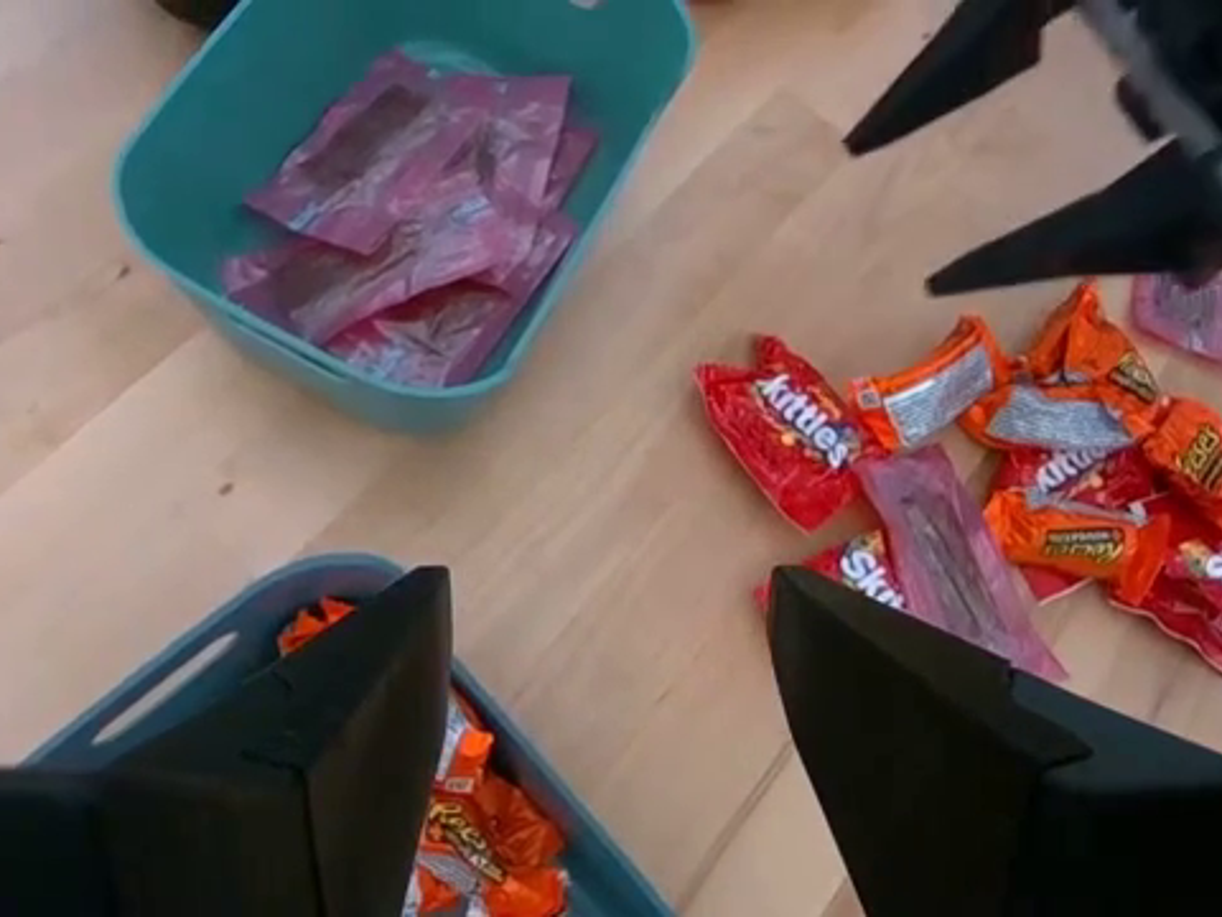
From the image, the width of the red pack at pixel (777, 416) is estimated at 7.3 cm.
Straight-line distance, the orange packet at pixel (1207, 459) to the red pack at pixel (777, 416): 20.5 cm.
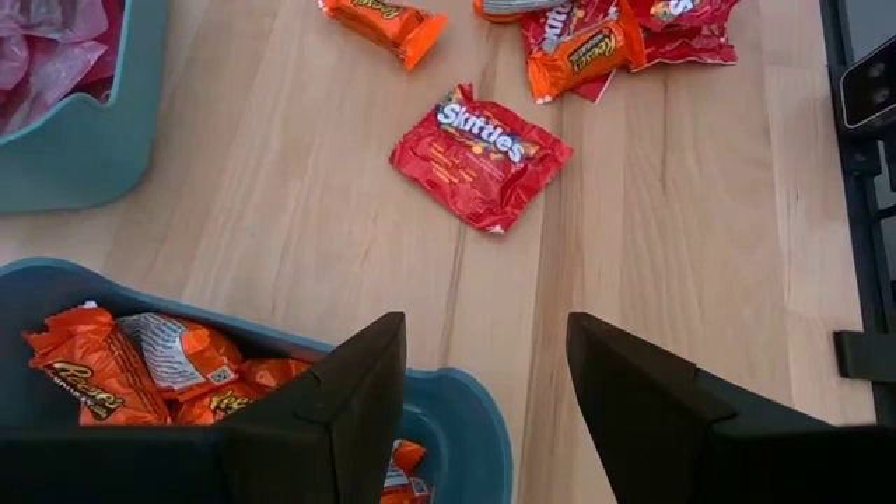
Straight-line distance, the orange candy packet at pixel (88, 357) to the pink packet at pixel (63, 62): 17.4 cm.
